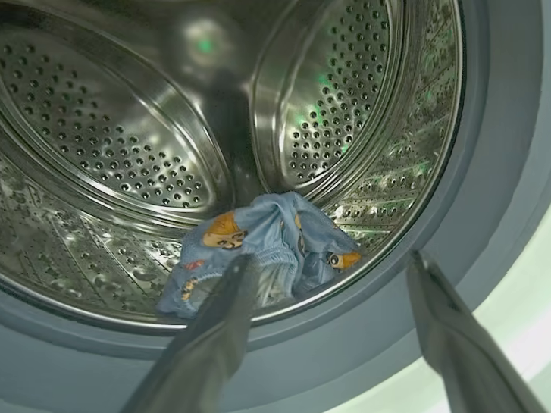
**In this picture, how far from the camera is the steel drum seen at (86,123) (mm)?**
Approx. 507mm

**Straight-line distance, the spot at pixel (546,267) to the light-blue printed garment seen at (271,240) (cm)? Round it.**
Approx. 20cm

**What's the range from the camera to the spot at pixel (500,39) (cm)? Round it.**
Approx. 15cm

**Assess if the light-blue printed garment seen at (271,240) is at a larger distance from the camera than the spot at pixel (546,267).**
Yes

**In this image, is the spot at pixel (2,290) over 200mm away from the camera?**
Yes

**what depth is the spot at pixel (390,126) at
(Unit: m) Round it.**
Approx. 0.50m

